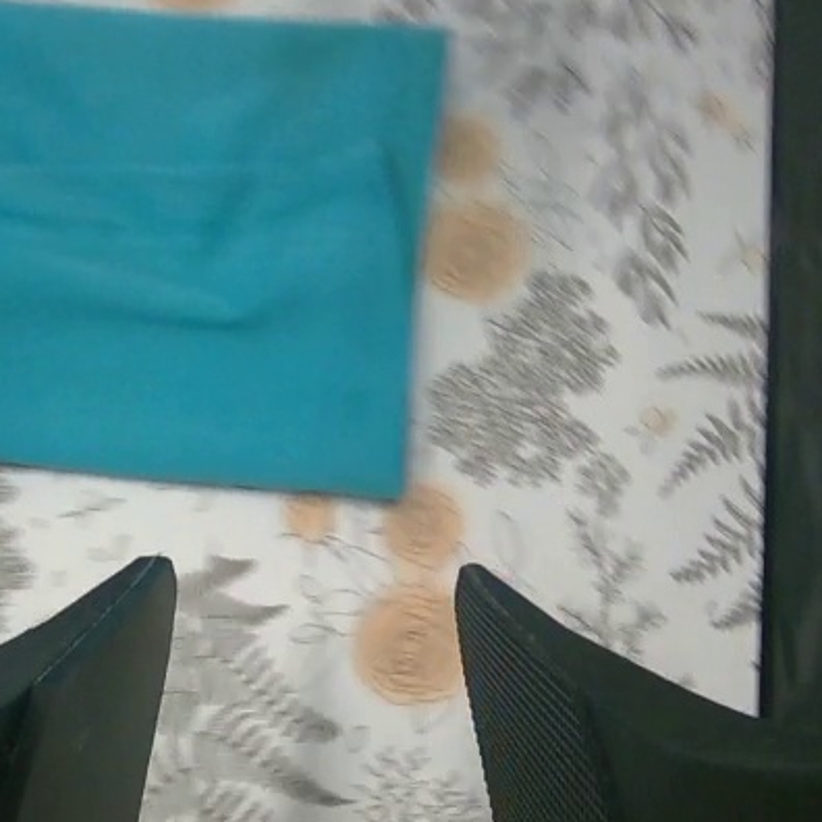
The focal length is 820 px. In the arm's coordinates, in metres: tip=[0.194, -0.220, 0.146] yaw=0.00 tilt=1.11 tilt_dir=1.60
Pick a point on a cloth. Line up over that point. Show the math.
Cloth: at (3, 233)
Spot straight below the gripper: (337, 622)
Offset right in the picture ≈ -0.128 m
Offset up in the picture ≈ 0.147 m
Picture right, in the arm's axes = (cos(yaw), sin(yaw)) = (cos(0.00), sin(0.00)) = (1.000, 0.000)
Picture up, in the arm's axes = (-sin(yaw), cos(yaw)) = (0.000, 1.000)
Move = offset right × picture right + offset up × picture up = -0.128 × (1.000, 0.000) + 0.147 × (0.000, 1.000) = (-0.128, 0.147) m
Target = tip + move = (0.194, -0.220) + (-0.128, 0.147) = (0.066, -0.073) m
Distance to move = √((-0.128)² + 0.147²) = 0.195 m
Already lined up (within 0.02 m)? 0.195 ≥ 0.02, so no
